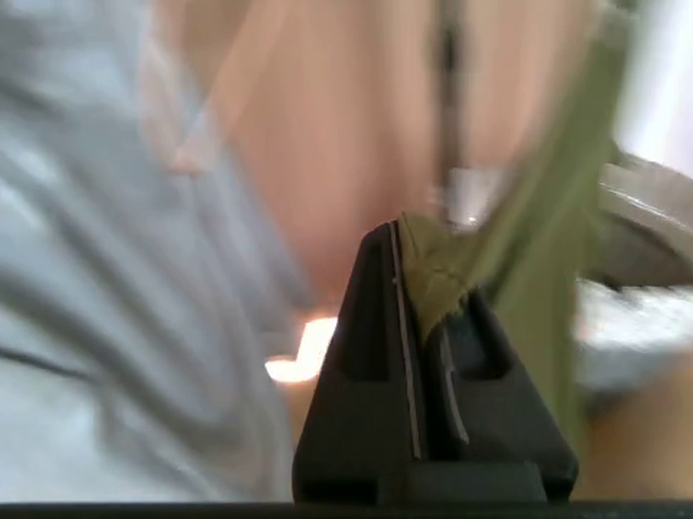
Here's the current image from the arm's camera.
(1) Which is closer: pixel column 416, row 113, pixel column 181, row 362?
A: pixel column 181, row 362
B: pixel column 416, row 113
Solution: A: pixel column 181, row 362
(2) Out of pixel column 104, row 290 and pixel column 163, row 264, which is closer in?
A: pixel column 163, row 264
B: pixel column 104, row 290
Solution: B: pixel column 104, row 290
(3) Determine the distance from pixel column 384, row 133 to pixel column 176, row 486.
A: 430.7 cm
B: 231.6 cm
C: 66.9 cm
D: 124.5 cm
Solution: C: 66.9 cm
